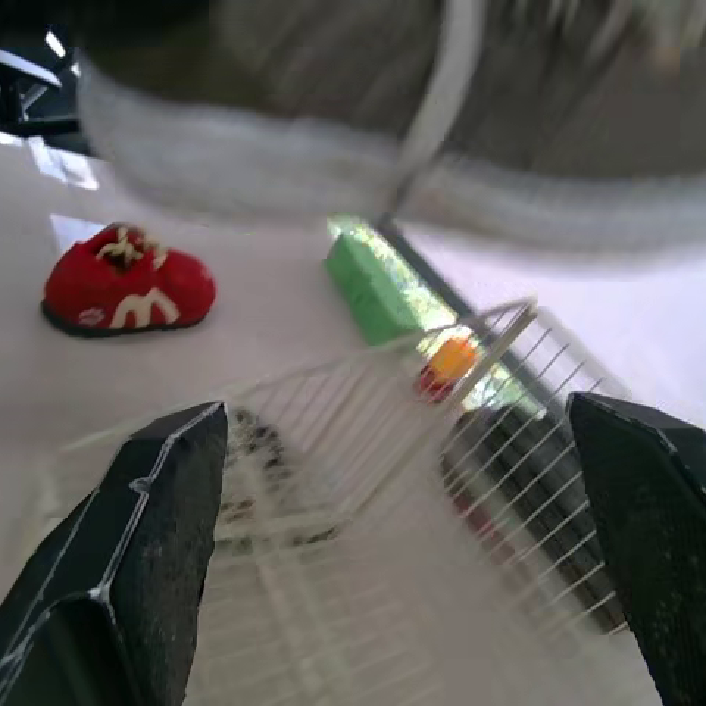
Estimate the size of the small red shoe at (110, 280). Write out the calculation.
True span ≈ 12.6 cm
Opposite edges: (47, 280), (212, 280)
Span in the image = 212 - 47 = 165 px
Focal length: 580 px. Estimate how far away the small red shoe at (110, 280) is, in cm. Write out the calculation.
Distance = focal length × true span / span in the image = 580 × 12.6 / 165 = 44.3 cm
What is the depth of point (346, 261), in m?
0.692
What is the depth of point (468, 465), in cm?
49.3
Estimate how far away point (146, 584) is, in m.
0.067
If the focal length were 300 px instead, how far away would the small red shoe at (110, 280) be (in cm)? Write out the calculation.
Distance = focal length × true span / span in the image = 300 × 12.6 / 165 = 22.9 cm
